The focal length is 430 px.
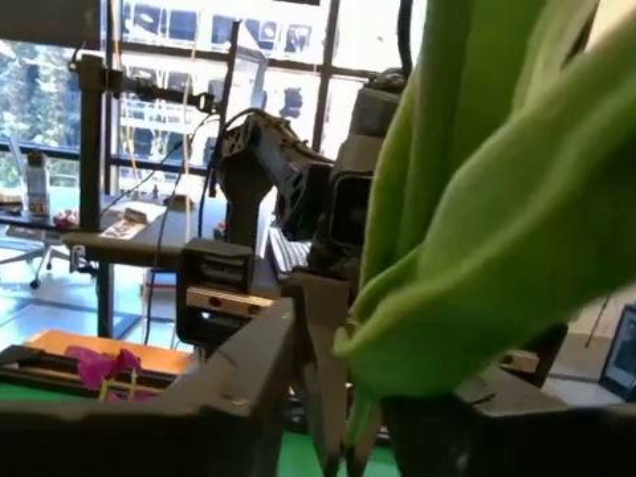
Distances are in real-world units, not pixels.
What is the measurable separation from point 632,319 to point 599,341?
0.755 metres

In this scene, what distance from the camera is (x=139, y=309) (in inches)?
109.06

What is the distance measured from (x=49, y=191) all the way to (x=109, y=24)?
68.83 inches

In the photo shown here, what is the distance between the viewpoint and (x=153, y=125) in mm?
3300

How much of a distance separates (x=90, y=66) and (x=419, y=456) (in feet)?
3.508

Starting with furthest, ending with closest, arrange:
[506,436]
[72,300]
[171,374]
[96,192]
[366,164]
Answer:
[72,300] > [96,192] > [171,374] > [366,164] > [506,436]

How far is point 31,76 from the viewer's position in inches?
123.77

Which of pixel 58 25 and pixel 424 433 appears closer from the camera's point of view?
pixel 424 433

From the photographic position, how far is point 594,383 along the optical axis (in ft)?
9.025

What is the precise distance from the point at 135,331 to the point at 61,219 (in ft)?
3.178

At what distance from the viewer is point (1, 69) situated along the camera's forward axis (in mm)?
3119

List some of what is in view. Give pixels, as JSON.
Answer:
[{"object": "leafy stem", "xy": [431, 318]}, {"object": "large green leaves", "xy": [504, 199]}]

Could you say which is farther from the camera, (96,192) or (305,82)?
(305,82)

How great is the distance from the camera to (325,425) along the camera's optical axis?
5.90 inches

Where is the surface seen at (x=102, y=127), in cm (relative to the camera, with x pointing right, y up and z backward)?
(-49.9, 25.6, -96.6)

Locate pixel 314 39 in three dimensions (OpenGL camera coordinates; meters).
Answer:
(-0.029, 1.491, -3.213)

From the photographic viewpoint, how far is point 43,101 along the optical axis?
3.185 meters

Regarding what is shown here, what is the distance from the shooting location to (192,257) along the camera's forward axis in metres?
0.204
